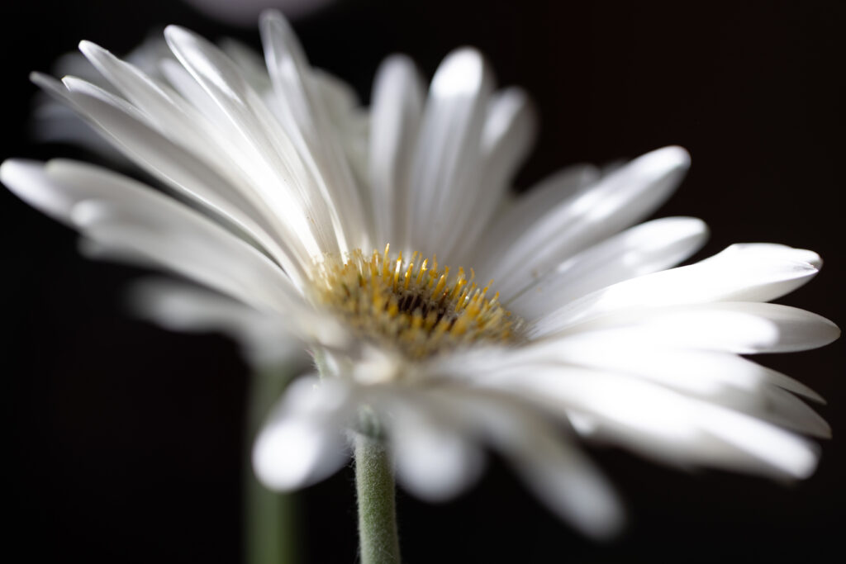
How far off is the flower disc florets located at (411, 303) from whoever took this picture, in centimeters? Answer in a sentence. From where the picture was taken, the flower disc florets located at (411, 303) is about 14.9 cm away.
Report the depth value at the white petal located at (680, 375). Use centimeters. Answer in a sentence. The white petal located at (680, 375) sits 10.9 cm from the camera.
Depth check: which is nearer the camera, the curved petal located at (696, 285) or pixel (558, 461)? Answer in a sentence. Weighing the curved petal located at (696, 285) against pixel (558, 461) for camera distance, the nearer is pixel (558, 461).
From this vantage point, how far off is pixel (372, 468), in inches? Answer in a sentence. From where the picture was taken, pixel (372, 468) is about 4.7 in away.
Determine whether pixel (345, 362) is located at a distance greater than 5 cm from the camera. Yep
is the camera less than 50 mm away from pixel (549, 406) Nope
